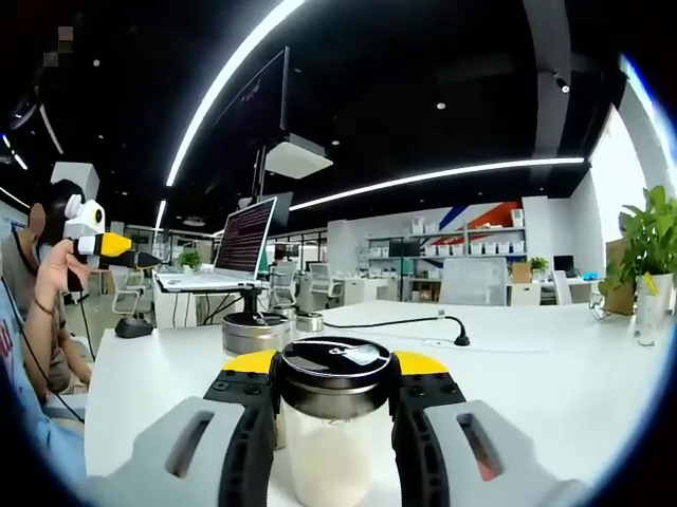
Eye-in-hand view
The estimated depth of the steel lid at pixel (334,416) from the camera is 7.6 centimetres.
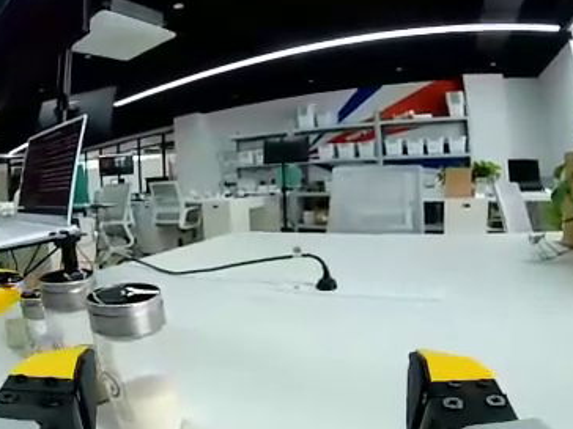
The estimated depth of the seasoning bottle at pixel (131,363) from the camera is 18.6 centimetres.
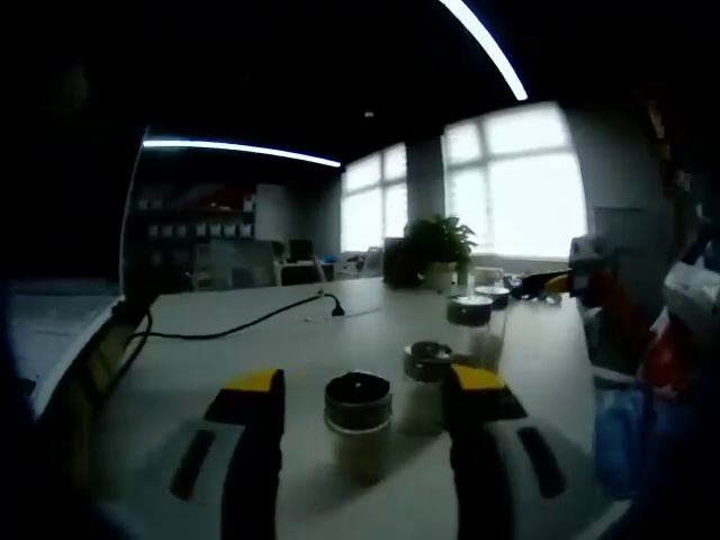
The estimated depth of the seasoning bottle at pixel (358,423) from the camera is 11.8 centimetres.
